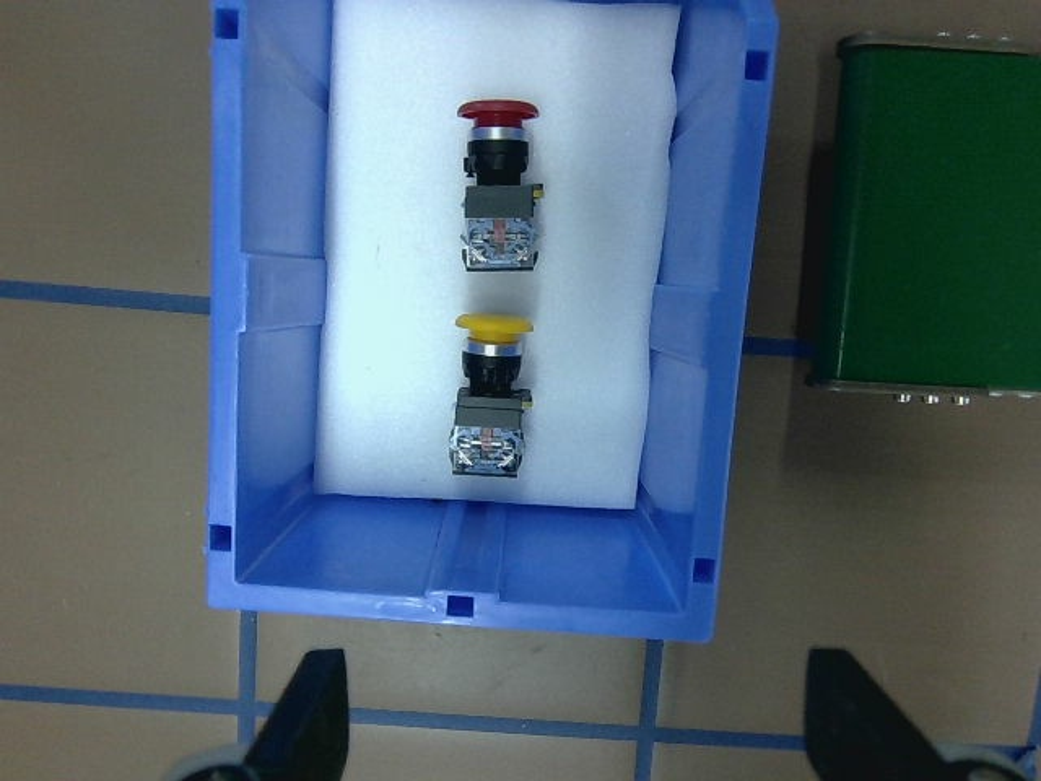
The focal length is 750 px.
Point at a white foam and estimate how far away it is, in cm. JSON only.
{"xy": [410, 57], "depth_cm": 37.0}
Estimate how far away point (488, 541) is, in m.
0.360
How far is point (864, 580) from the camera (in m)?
0.446
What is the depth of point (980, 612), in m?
0.451
